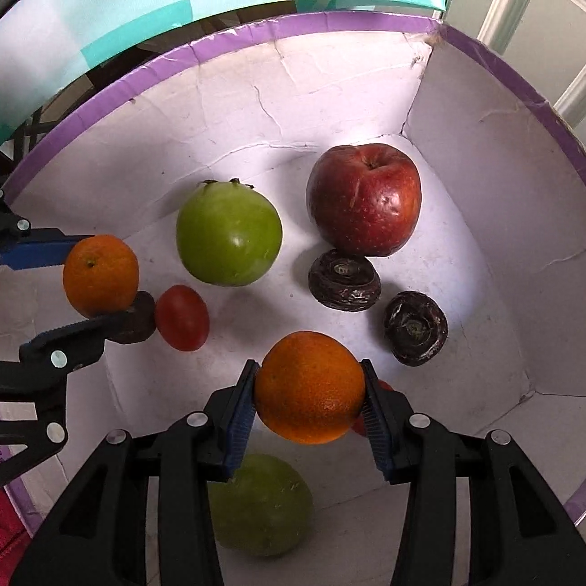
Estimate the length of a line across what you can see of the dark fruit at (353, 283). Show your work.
Actual span ≈ 4.1 cm
Edges: (309, 272), (380, 291)
Span in pixels = √((380 − 309)² + (291 − 272)²) = 73 px
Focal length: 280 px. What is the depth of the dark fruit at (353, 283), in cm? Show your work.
Distance = focal length × actual span / span in pixels = 280 × 4.1 / 73 = 15.7 cm
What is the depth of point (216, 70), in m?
0.10
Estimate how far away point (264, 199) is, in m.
0.14
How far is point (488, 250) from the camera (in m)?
0.17
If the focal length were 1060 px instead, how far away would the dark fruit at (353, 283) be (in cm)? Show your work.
Distance = focal length × actual span / span in pixels = 1060 × 4.1 / 73 = 59.5 cm
